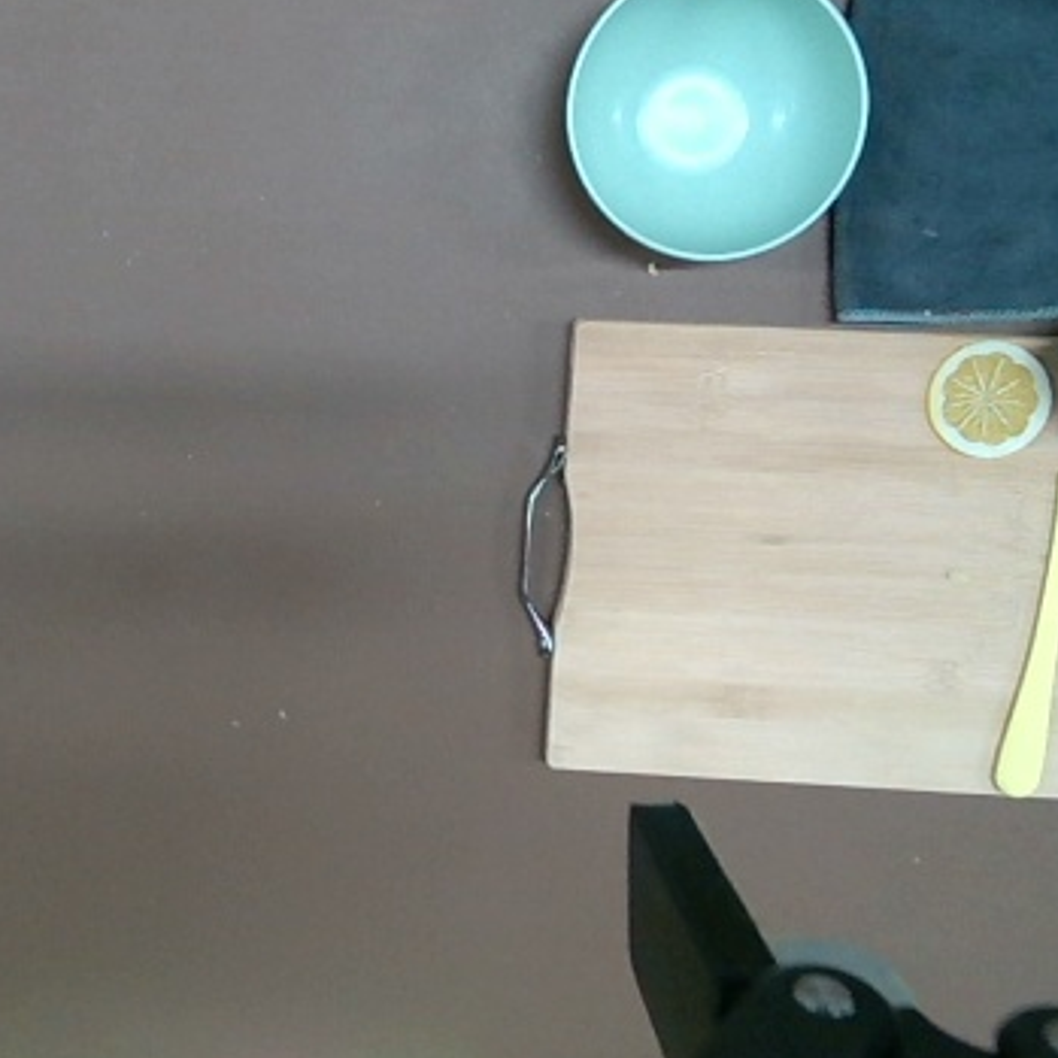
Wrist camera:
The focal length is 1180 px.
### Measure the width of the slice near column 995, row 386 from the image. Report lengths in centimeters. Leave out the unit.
5.8

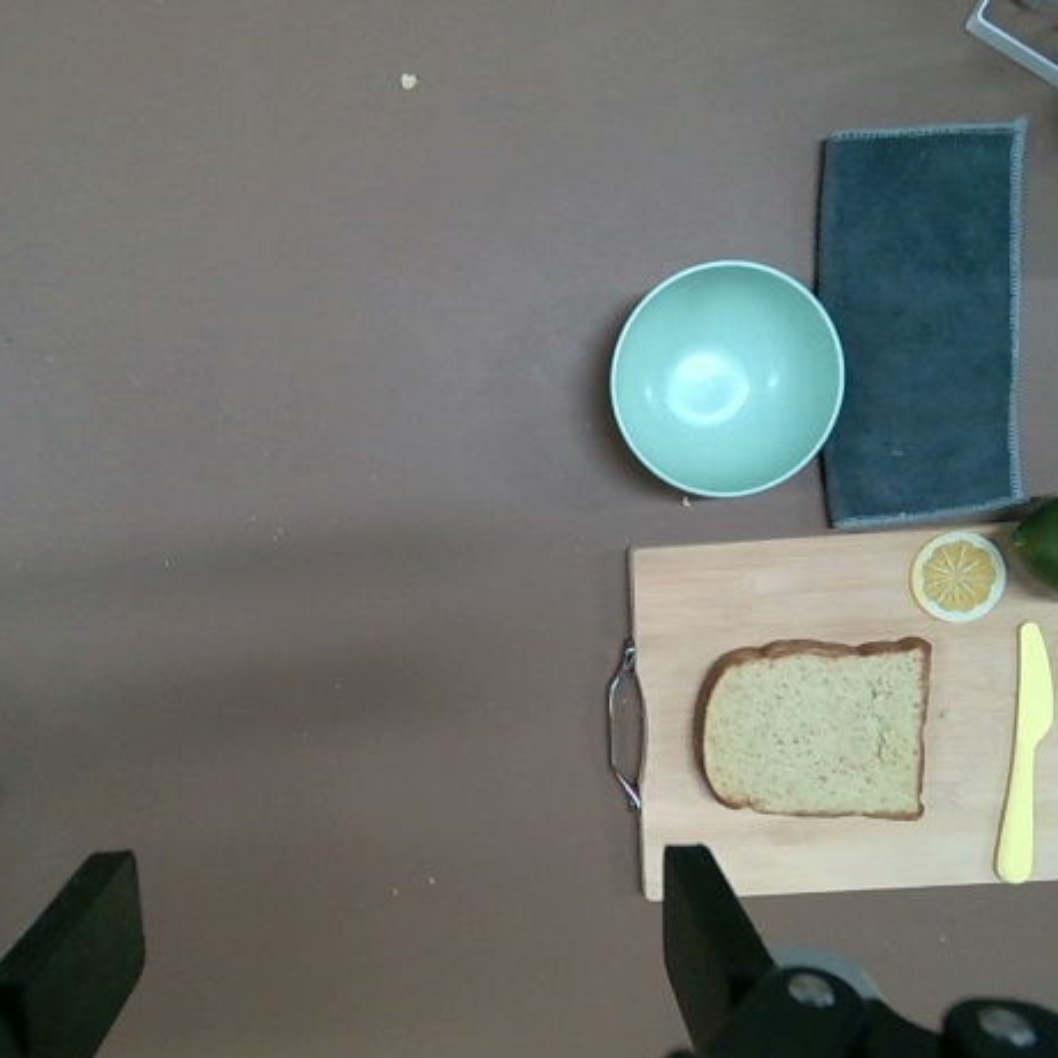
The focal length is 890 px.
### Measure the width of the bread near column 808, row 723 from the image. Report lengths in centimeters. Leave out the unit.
13.9

